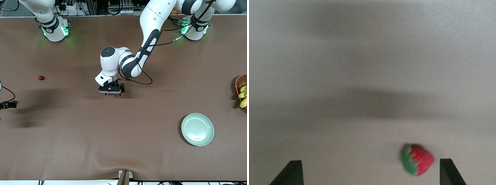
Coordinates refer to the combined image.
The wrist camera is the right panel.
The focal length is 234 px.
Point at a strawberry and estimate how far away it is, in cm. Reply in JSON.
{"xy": [417, 159], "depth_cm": 24.5}
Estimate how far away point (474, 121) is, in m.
0.25
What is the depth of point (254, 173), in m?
0.28
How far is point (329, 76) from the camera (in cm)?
24.0
